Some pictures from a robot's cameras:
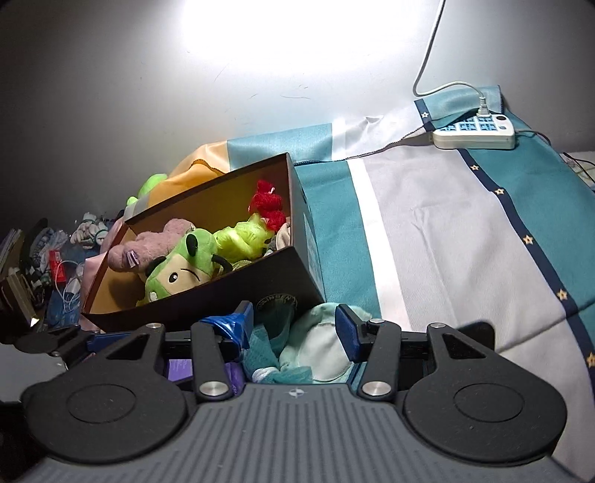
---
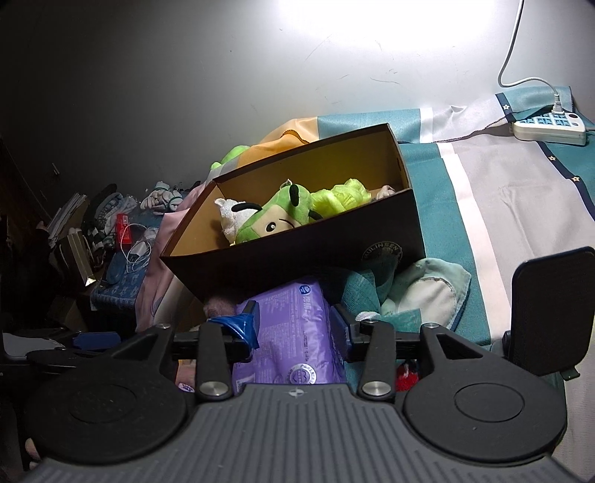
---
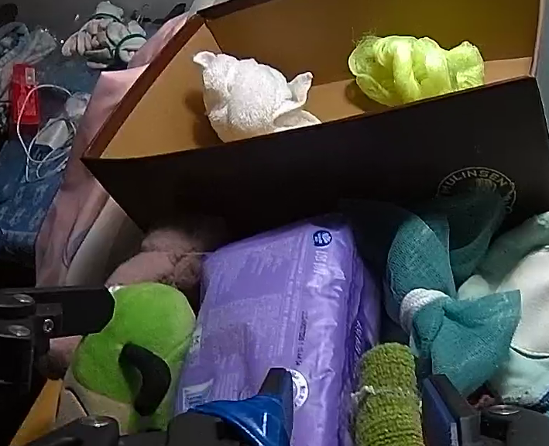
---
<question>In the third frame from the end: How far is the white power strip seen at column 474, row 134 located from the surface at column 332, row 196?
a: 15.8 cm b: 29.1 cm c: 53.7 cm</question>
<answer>b</answer>
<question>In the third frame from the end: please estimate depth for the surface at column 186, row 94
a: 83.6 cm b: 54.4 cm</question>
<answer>b</answer>
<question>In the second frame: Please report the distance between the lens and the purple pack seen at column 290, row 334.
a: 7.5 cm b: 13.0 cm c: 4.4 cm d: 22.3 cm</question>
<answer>d</answer>
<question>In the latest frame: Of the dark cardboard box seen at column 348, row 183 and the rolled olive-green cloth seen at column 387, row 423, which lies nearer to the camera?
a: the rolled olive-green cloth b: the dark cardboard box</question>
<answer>a</answer>
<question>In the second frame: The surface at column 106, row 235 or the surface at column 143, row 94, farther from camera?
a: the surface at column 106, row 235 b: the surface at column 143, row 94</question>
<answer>a</answer>
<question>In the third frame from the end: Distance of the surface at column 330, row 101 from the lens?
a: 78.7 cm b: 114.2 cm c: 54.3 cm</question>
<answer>c</answer>
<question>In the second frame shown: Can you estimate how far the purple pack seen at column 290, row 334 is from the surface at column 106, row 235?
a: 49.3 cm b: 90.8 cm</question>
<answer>b</answer>
